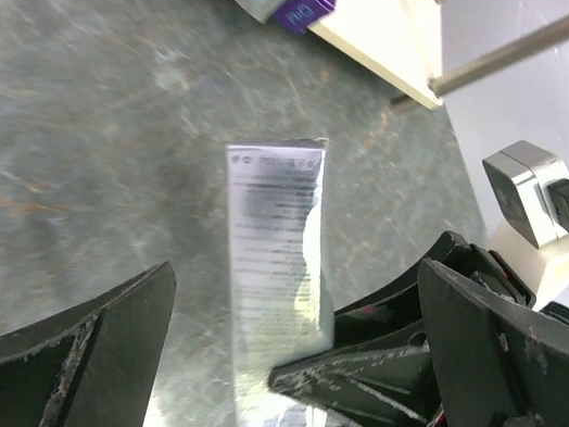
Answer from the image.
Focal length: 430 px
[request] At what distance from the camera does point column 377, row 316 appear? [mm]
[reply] 237 mm
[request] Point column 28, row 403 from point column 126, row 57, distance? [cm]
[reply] 35.7 cm
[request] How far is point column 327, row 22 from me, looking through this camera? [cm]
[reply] 44.6 cm
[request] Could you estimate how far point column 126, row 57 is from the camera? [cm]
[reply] 37.2 cm
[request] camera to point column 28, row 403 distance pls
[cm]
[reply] 7.1 cm
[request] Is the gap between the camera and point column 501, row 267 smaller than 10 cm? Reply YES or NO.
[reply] NO
